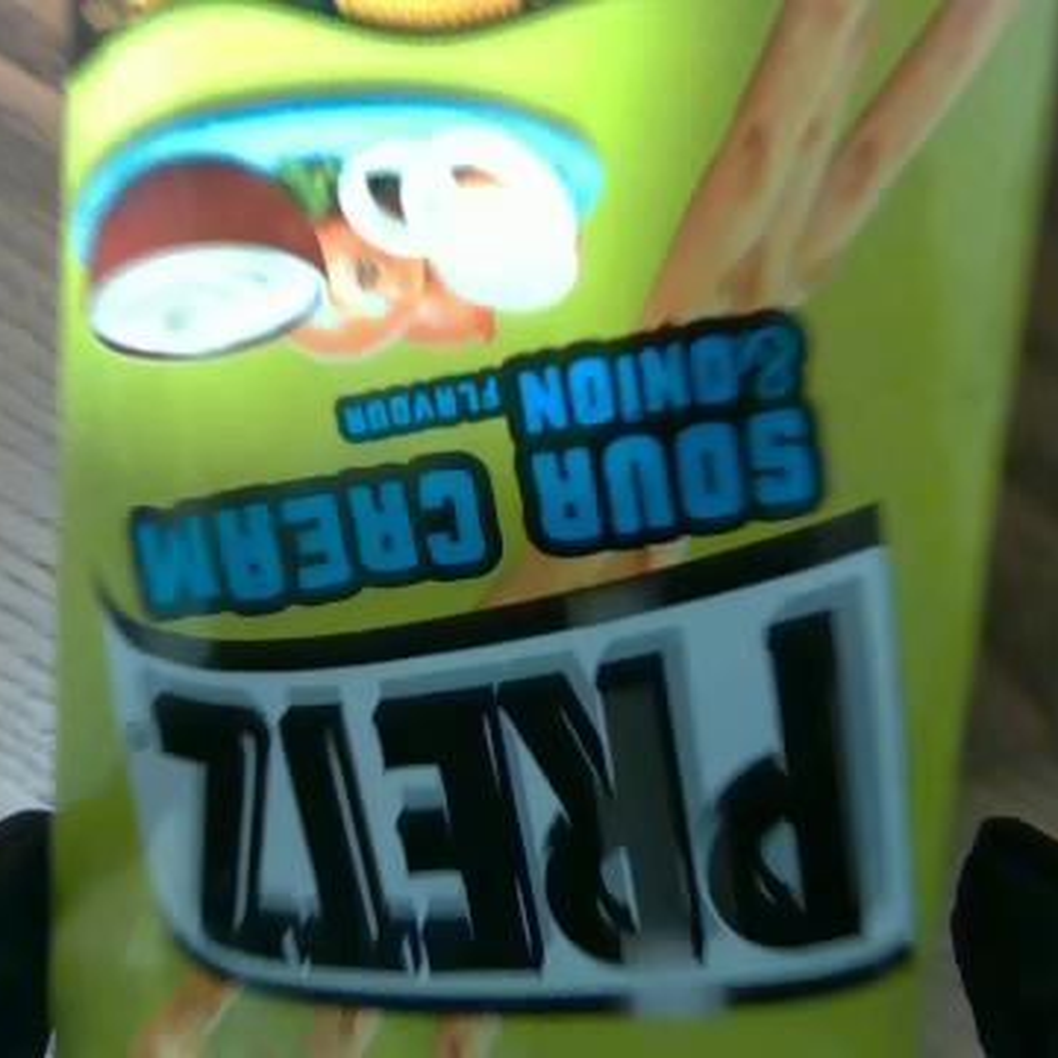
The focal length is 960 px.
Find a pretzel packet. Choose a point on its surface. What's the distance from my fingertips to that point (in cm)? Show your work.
Where the fingertips would meet: pixel (499, 868), depth ~ 9.5 cm
Pretzel packet: pixel (545, 277), depth ~ 6.9 cm
Forward = object depth - fingertip depth = 6.9 - 9.5 = -2.6 cm
Right of the fingertips ~ 0.4 cm
Down from the fingertips ~ -5.2 cm
Total distance = sqrt(forward**2 + right**2 + down**2) = sqrt((-2.6)**2 + 0.4**2 + (-5.2)**2) = 5.8 cm
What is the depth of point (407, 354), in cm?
7.0
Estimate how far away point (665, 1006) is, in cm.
7.5
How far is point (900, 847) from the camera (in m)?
0.075
